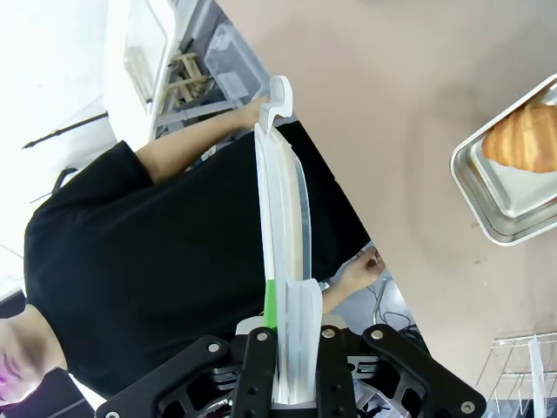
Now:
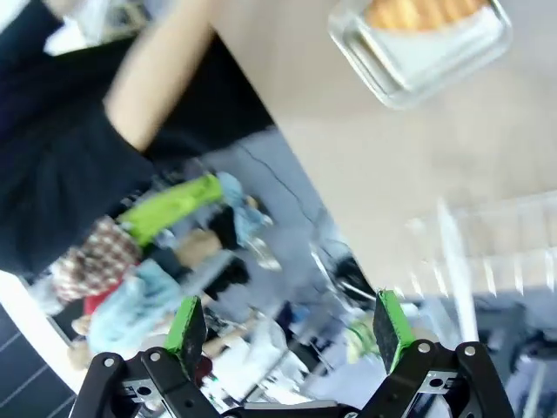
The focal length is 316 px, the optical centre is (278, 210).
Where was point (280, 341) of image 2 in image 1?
hidden
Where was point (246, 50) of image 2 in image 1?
[343, 157]
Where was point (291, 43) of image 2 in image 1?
[396, 160]
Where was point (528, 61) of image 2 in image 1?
out of view
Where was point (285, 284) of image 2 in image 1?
hidden
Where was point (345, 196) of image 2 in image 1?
[435, 312]
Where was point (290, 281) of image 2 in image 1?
hidden
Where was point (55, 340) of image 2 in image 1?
hidden
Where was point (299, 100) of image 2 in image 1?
[399, 219]
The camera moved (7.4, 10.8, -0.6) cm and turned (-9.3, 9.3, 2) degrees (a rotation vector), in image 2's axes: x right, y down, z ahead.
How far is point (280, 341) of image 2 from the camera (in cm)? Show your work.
Same point in image 1: hidden, so can't triangulate
Depth by eye ≈ 242.7 cm
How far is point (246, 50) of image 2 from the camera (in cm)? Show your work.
Same point in image 1: (343, 157)
Lens distortion: too large to triangulate
Depth by eye ≈ 49.0 cm
